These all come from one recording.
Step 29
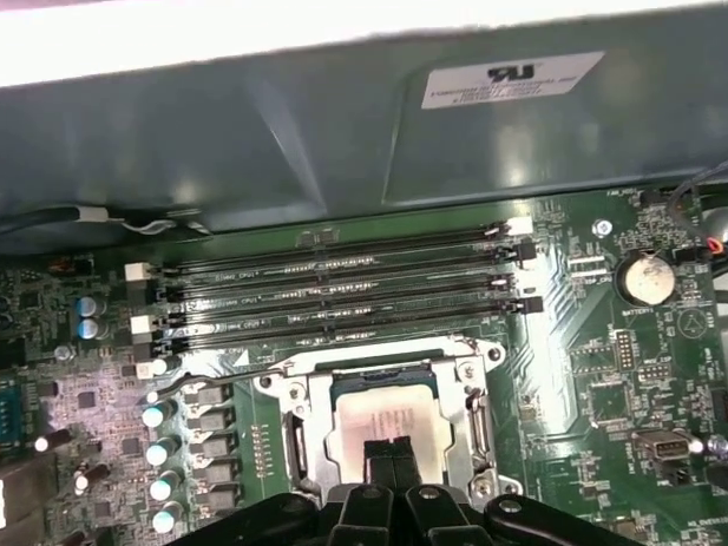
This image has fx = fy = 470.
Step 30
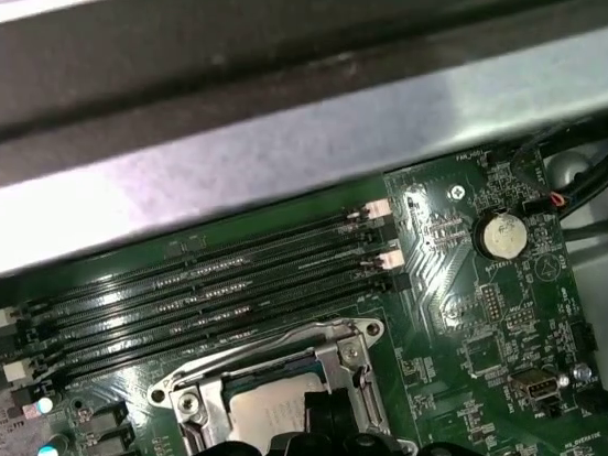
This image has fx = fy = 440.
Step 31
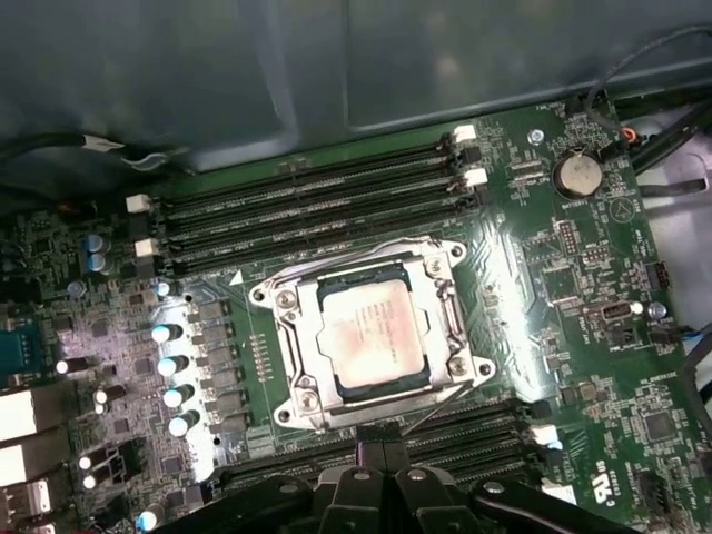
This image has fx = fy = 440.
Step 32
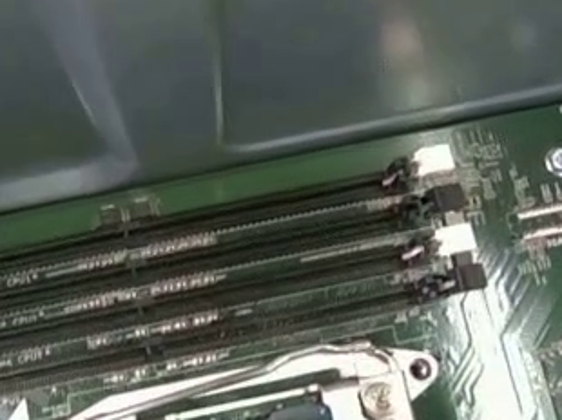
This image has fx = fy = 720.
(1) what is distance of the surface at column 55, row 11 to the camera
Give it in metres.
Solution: The estimated depth of the surface at column 55, row 11 from the camera is 0.110 m.
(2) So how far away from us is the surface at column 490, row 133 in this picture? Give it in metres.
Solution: The surface at column 490, row 133 lies at roughly 0.204 m from the camera.
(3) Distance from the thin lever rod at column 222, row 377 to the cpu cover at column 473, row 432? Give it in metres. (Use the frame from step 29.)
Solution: The distance of the cpu cover at column 473, row 432 from the thin lever rod at column 222, row 377 is about 0.104 m.
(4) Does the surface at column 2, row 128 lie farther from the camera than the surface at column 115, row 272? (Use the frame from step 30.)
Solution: no
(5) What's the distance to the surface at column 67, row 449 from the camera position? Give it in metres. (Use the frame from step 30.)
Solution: Looking through the camera, the surface at column 67, row 449 is about 0.175 m away.
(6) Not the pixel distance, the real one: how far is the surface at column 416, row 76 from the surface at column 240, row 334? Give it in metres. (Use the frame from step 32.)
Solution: The distance of the surface at column 416, row 76 from the surface at column 240, row 334 is about 0.076 m.
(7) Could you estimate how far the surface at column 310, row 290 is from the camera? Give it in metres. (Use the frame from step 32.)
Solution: The camera's distance to the surface at column 310, row 290 comes out to 0.187 m.
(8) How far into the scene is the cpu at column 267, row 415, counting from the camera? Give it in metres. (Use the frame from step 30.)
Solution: The cpu at column 267, row 415 is at a depth of 0.175 m.
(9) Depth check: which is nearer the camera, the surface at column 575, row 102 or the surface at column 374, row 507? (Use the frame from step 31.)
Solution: Looking at the surface at column 575, row 102 and the surface at column 374, row 507, what sits nearer the lens is the surface at column 374, row 507.
